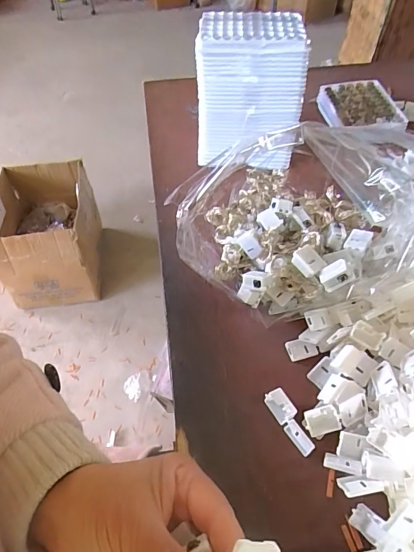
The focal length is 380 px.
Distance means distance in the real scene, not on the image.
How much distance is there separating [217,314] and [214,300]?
19 millimetres

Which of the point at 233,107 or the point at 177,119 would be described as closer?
the point at 233,107

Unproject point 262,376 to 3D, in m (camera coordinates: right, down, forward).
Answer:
(0.051, 0.093, 0.352)

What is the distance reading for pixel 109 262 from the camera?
4.708ft

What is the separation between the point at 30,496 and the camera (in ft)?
0.691

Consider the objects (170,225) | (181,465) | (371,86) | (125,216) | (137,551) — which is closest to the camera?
(137,551)

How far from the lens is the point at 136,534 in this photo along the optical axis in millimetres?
184

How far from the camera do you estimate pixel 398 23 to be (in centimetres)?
119.7

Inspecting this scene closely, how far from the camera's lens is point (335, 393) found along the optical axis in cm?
32.8

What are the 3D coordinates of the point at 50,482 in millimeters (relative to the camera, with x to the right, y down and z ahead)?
(-91, 120, 214)

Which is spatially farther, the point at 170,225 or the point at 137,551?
the point at 170,225

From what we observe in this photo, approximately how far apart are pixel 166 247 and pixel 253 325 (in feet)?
0.475

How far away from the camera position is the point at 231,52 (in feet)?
1.487

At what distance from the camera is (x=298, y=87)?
477 mm

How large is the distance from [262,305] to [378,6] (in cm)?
128.6

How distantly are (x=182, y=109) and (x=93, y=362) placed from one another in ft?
2.686

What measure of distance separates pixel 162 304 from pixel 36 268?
0.403 metres

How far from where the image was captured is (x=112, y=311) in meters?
1.249

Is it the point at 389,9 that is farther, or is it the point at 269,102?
the point at 389,9

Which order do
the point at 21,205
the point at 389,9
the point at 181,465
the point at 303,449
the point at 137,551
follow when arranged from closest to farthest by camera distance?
the point at 137,551 → the point at 181,465 → the point at 303,449 → the point at 389,9 → the point at 21,205

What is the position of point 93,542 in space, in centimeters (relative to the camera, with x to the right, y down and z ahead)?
(-5.8, 13.6, 18.8)

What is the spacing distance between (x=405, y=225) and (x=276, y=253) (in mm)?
126

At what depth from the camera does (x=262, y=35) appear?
0.444 meters
